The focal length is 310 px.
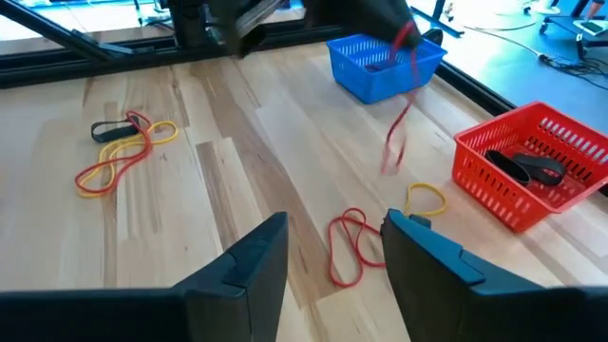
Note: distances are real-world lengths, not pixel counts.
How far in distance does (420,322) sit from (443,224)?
0.838 ft

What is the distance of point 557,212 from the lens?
0.823 ft

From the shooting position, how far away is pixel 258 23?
0.188 meters

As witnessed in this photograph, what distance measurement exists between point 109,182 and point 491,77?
8.765 feet

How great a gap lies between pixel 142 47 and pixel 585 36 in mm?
3482

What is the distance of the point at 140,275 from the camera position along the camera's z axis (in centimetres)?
25.7

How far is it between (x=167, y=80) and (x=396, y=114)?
354mm

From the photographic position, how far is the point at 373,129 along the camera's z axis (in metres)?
0.410

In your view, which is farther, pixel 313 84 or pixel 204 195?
pixel 313 84

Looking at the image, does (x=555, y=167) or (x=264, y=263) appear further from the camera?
(x=555, y=167)

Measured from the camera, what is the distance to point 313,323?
0.778 feet

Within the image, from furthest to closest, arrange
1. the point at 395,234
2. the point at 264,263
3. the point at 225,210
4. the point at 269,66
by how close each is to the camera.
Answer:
the point at 269,66 > the point at 225,210 > the point at 395,234 > the point at 264,263

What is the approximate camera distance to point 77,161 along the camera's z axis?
34.8cm

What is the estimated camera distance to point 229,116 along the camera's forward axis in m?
0.420

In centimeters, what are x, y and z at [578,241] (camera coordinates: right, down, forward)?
(26.3, 6.9, 30.0)

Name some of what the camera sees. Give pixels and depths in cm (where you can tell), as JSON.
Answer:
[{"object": "red basket", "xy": [534, 162], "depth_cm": 34.5}, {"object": "yellow band", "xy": [425, 199]}, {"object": "loose red band", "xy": [351, 244]}]

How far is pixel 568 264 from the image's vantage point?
28.2 cm

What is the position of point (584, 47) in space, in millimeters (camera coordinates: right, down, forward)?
(2319, -1049, 2583)
